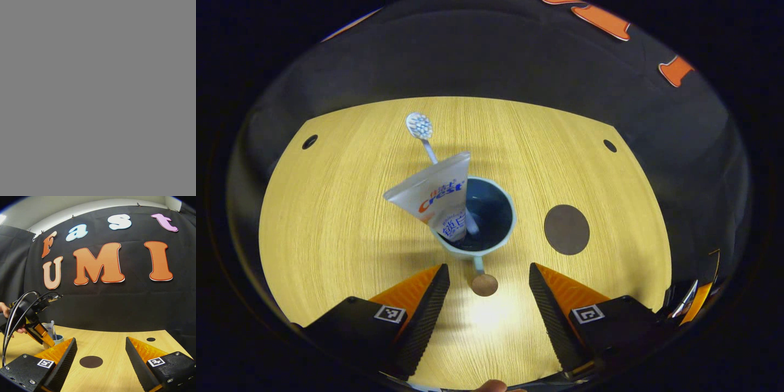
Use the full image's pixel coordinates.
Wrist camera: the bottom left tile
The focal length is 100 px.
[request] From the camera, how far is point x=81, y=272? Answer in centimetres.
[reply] around 69.1 cm
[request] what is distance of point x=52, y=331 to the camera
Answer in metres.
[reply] around 0.367 m
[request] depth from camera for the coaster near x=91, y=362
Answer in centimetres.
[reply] around 28.3 cm
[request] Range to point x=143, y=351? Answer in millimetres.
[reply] around 91 mm
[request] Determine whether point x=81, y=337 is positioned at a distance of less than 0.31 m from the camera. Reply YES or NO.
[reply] NO
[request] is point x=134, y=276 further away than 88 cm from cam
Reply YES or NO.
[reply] NO
